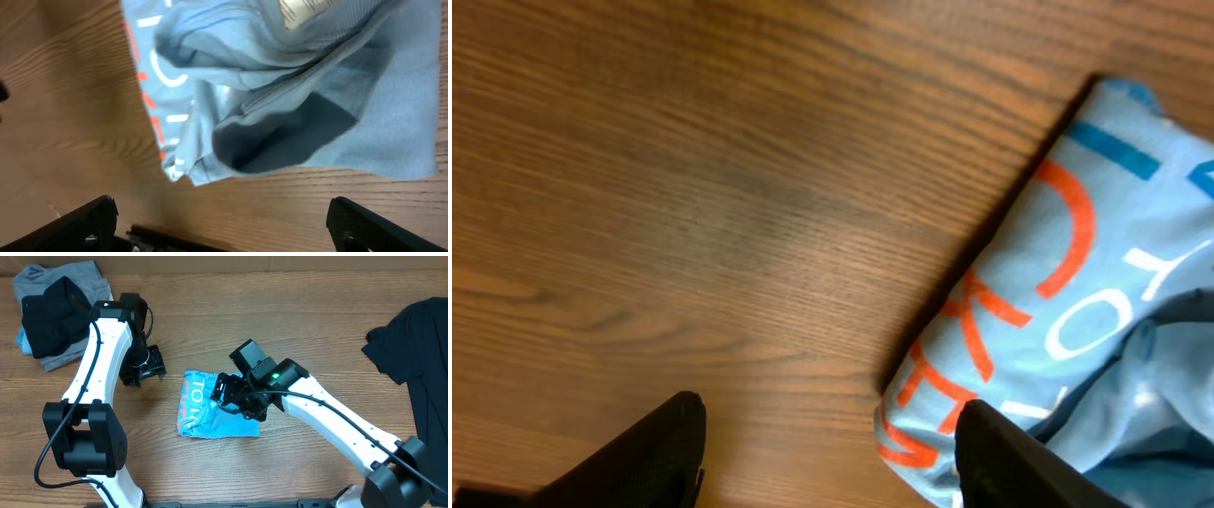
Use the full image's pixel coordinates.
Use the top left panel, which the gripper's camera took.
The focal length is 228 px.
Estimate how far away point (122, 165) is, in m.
0.376
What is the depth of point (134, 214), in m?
0.439
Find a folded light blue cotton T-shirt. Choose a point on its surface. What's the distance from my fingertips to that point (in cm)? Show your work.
Where the fingertips would meet: at (221, 208), depth ≈ 9.5 cm
Folded light blue cotton T-shirt: at (329, 63), depth ≈ 12.2 cm
Forward = object depth − fingertip depth = 12.2 − 9.5 = 2.7 cm
Right of the fingertips ≈ 5.8 cm
Down from the fingertips ≈ -6.8 cm
Total distance = √(forward² + right² + down²) = √(2.7² + 5.8² + (-6.8)²) = 9.3 cm
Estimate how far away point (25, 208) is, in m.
0.846
